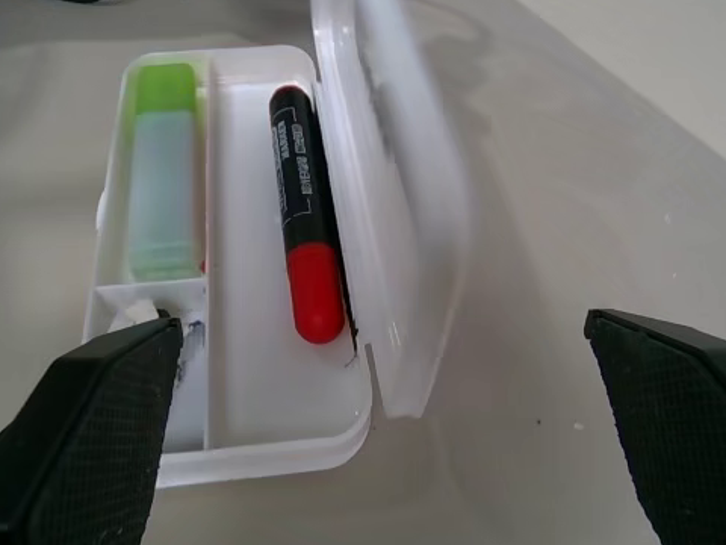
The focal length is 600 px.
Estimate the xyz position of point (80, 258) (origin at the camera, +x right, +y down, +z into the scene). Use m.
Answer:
(-0.115, -0.006, 0.239)

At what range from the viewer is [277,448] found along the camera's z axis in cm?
18.2

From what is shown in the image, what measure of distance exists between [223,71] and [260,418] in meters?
0.188

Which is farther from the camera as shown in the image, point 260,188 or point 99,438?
point 260,188

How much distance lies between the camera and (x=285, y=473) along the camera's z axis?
182mm

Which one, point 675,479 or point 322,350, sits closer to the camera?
point 675,479

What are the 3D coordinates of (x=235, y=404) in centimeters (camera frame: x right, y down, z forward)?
(-4.3, 4.5, 19.9)

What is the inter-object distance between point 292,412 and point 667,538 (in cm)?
13.5

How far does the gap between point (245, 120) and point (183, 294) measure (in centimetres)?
11.2

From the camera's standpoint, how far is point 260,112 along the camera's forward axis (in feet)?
0.989

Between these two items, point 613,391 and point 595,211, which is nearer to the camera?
point 613,391

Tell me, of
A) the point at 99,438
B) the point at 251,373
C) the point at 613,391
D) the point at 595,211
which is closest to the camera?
the point at 99,438

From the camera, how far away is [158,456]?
0.087m

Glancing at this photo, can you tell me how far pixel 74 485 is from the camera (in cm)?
6.1

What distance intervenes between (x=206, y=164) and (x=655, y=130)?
0.237m

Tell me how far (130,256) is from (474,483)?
152 millimetres

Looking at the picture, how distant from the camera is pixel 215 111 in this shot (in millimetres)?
298

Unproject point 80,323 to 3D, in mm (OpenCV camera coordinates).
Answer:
(-105, 19, 218)

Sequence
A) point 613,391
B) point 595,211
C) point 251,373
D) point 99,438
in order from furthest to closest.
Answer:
point 595,211 > point 251,373 > point 613,391 > point 99,438

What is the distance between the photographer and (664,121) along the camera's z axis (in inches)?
13.09

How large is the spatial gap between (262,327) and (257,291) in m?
0.018

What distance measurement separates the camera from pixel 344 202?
23.7 centimetres

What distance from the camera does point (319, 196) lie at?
23.7cm
